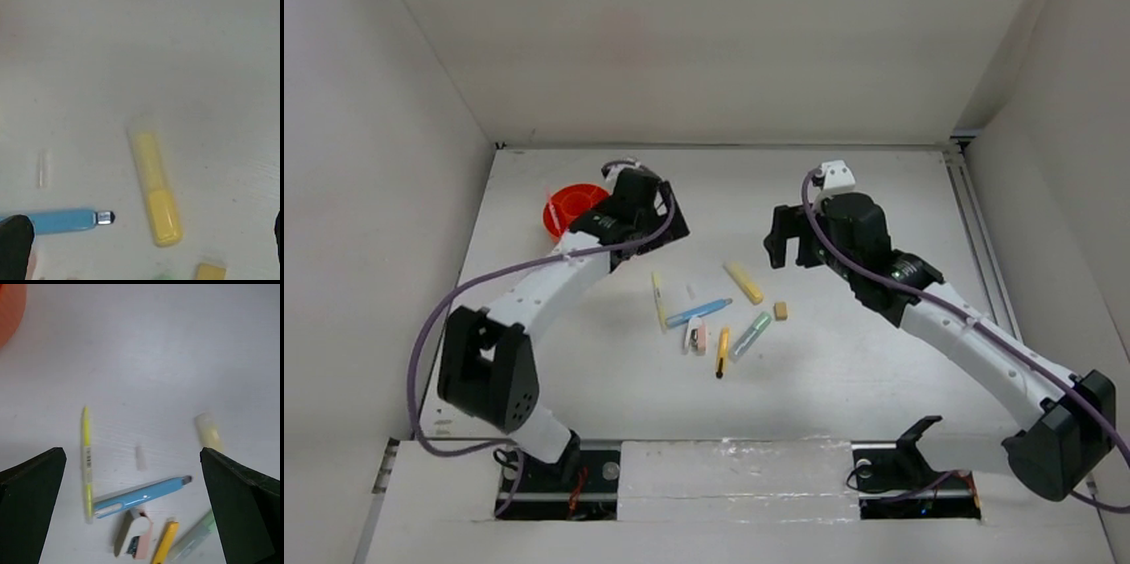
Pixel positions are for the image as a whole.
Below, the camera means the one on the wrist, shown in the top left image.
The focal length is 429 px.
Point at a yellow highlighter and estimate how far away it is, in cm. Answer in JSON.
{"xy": [155, 188], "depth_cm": 37.0}
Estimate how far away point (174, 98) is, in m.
0.396
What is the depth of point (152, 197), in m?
0.366
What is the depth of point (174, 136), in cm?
38.8
